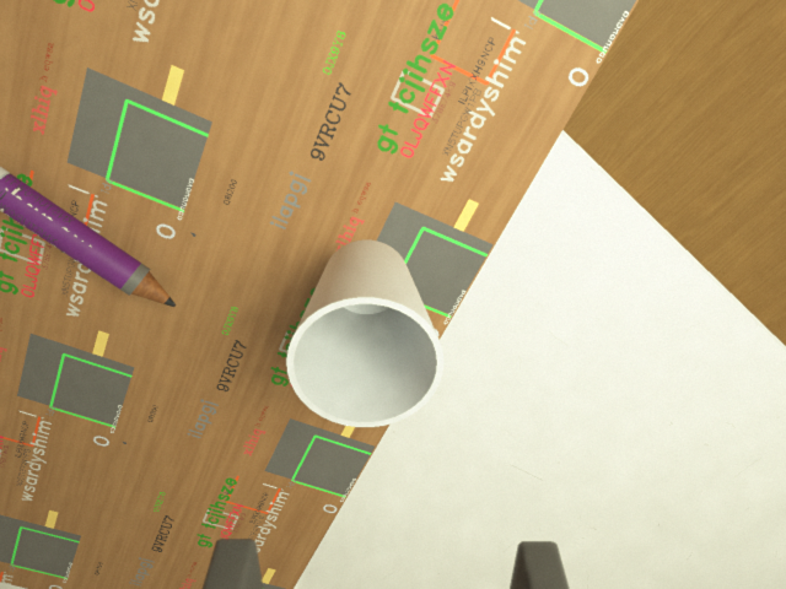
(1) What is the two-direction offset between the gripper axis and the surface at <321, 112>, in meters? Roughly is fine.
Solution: left: 0.04 / up: 0.03
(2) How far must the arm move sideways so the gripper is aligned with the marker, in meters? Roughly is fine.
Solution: left: 0.16
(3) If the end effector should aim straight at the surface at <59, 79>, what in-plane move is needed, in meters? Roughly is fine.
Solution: left: 0.16 / up: 0.05
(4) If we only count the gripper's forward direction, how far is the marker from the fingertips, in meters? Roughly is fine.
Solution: 0.20
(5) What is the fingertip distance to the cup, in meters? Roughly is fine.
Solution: 0.21
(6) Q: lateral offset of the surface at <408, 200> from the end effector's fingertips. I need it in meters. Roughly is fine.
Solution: right: 0.01
